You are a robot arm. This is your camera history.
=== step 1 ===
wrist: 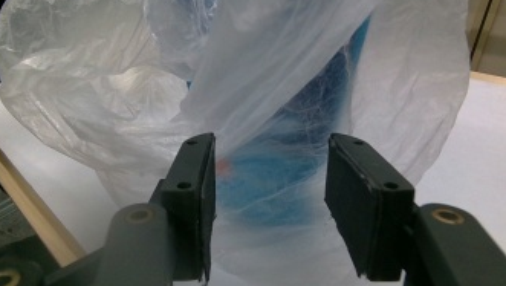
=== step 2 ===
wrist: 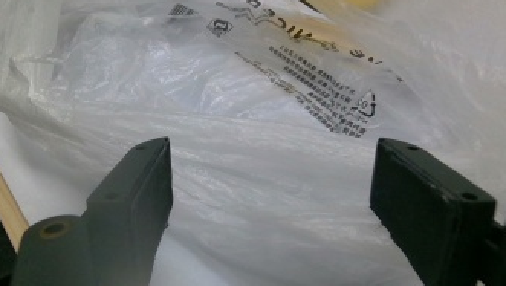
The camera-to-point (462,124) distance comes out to 0.187 m.
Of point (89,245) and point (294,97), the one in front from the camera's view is point (89,245).
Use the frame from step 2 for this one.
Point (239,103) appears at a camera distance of 0.199 m.
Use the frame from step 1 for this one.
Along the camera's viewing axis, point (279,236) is 0.259 m out.
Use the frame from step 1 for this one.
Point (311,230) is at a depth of 0.259 m.
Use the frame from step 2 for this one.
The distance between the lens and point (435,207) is 0.073 m.
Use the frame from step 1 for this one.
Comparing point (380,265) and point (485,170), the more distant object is point (485,170).
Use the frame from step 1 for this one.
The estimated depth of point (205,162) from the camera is 0.087 m.
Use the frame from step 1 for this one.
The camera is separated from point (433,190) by 0.305 m.
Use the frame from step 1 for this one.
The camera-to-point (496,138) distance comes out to 0.367 m.
